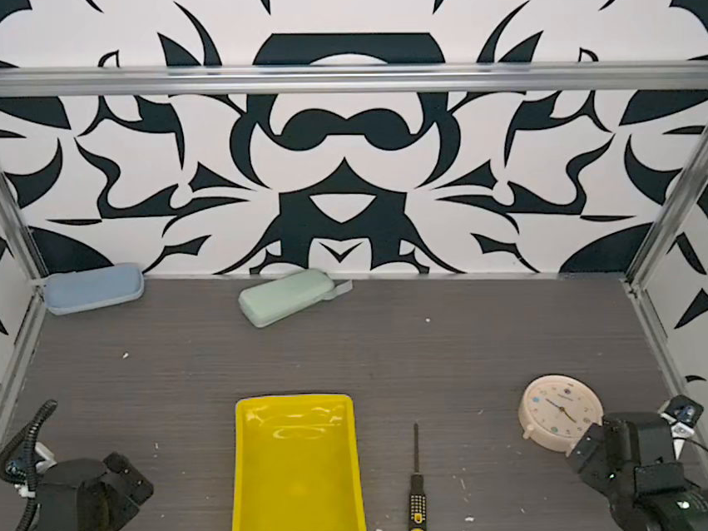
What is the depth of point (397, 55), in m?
0.948
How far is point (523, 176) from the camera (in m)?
1.112
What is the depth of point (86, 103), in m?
1.002
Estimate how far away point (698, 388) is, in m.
1.094
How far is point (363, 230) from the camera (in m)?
1.194
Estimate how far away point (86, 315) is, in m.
1.176
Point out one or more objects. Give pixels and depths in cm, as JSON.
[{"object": "black yellow screwdriver", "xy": [417, 501], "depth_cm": 91.3}, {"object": "blue-grey rectangular case", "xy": [77, 290], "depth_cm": 119.0}, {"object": "mint green rectangular case", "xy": [264, 305], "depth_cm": 116.4}, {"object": "yellow plastic bin", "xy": [297, 498], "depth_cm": 93.8}]
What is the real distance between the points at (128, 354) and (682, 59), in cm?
100.8
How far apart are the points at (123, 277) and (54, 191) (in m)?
0.192
